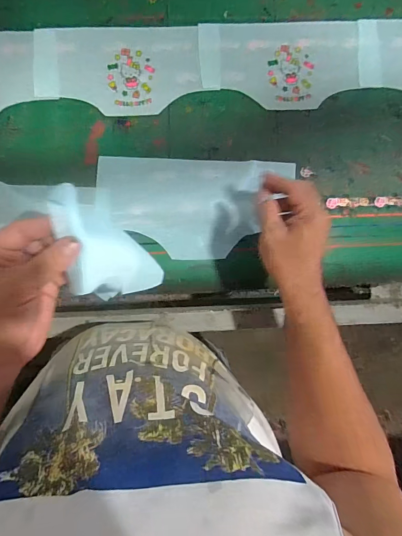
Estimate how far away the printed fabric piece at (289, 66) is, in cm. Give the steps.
Edge pixels: (200, 66), (358, 66)
Real size ≈ 24.7 cm
Size in the image = 358 − 200 = 158 px
Focal length ≈ 340 px
Depth = focal length × real size ÷ size in the image = 340 × 24.7 ÷ 158 = 53.2 cm
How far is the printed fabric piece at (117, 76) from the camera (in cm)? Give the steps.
Edge pixels: (33, 74), (201, 73)
Real size ≈ 25.7 cm
Size in the image = √((201 − 33)² + (74 − 73)²) = 168 px
Depth = focal length × real size ÷ size in the image = 340 × 25.7 ÷ 168 = 52.0 cm
